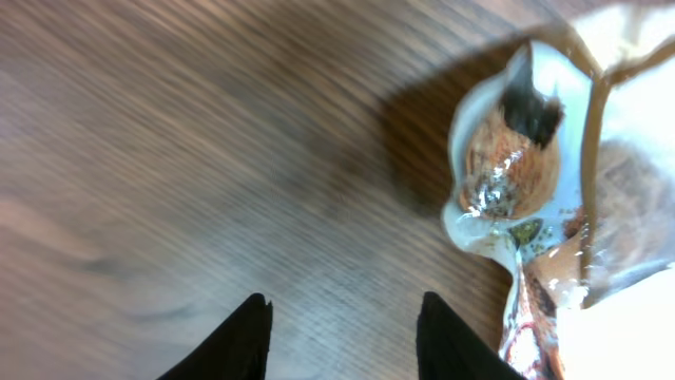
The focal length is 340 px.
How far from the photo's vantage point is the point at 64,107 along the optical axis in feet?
0.418

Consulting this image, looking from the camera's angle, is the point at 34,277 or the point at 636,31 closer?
the point at 636,31

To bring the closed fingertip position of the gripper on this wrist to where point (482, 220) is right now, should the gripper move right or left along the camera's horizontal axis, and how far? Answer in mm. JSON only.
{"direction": "right", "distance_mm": 42}

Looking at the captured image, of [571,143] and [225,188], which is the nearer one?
[571,143]

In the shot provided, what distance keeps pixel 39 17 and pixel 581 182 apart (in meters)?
0.186

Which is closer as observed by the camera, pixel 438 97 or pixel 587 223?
pixel 587 223

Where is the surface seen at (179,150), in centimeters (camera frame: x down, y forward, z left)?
(-1.5, 12.8, 6.0)

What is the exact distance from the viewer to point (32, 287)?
0.147 metres

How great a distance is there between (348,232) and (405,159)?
0.034 meters

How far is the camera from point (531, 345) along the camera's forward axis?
0.108 metres

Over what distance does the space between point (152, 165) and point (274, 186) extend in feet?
0.157

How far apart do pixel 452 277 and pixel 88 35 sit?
0.160m

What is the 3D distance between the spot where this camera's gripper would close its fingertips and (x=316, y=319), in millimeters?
49

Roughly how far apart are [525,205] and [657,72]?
0.209 feet

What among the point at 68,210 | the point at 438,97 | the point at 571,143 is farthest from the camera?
the point at 68,210

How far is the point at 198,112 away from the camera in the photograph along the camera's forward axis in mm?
124

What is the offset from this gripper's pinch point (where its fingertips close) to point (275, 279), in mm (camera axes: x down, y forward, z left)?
(2, 42, 24)

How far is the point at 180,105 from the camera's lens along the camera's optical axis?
4.88 inches

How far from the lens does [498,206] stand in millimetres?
97

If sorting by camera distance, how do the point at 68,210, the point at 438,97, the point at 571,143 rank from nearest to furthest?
the point at 571,143 < the point at 438,97 < the point at 68,210

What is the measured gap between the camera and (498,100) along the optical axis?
0.094 m

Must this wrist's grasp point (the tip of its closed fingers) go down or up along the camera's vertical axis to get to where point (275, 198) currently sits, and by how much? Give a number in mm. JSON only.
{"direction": "up", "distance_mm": 31}

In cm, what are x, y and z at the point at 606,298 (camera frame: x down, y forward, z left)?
(3.3, 10.4, -8.2)

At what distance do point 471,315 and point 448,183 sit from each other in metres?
0.054

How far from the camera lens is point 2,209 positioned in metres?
0.140

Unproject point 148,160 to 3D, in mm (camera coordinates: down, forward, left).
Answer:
(-11, 130, 73)

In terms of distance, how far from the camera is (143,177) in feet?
0.432
